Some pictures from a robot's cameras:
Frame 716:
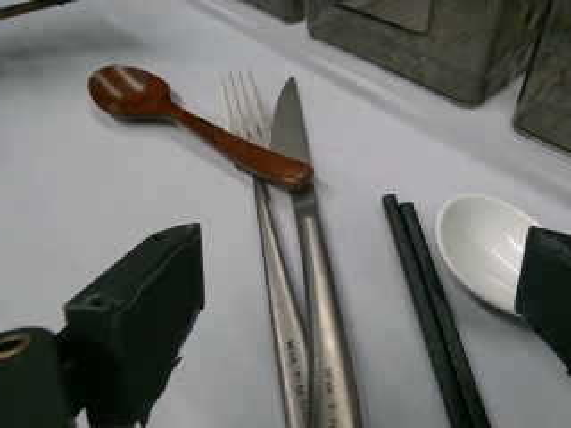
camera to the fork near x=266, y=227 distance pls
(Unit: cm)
17.1 centimetres
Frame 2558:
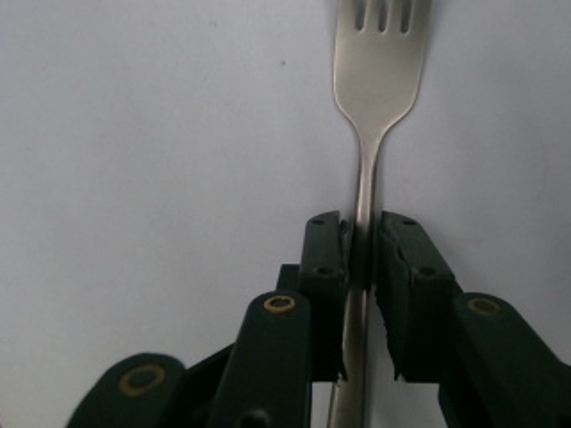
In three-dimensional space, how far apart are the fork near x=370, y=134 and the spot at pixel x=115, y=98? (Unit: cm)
7.2 centimetres
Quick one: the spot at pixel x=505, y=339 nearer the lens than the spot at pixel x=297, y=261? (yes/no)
Yes
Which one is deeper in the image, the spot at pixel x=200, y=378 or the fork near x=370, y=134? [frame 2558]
The fork near x=370, y=134
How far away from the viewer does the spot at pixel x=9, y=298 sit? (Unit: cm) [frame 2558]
12.6 centimetres
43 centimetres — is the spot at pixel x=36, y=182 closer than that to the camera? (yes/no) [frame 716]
Yes
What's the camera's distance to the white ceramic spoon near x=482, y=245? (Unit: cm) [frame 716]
13.7 centimetres
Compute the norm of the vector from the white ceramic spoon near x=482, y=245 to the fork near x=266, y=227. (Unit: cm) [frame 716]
8.8 centimetres
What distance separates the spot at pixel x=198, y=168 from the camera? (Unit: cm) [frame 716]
21.1 centimetres
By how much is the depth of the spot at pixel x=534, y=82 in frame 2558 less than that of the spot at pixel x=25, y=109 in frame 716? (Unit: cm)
18.9 centimetres
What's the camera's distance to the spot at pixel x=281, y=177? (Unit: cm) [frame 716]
17.7 centimetres
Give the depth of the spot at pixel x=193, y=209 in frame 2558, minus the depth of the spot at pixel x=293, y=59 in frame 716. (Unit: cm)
-15.7 centimetres
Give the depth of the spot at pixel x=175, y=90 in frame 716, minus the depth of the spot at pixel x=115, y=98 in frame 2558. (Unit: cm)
15.6 centimetres
